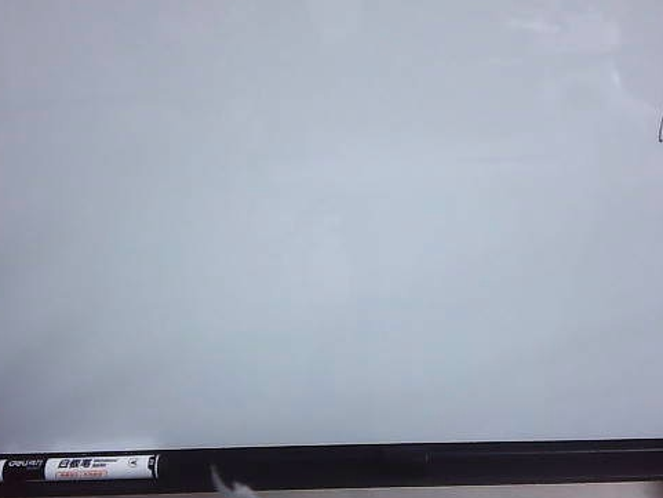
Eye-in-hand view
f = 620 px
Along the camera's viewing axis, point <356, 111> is 36 cm out.
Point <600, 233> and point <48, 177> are 34 cm apart.
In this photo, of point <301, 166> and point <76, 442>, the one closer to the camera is point <301, 166>.
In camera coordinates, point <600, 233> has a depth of 39 cm.
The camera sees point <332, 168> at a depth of 38 cm.
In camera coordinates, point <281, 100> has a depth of 36 cm.
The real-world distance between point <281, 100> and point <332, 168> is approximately 5 cm.
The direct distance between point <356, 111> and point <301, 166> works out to 5 cm.
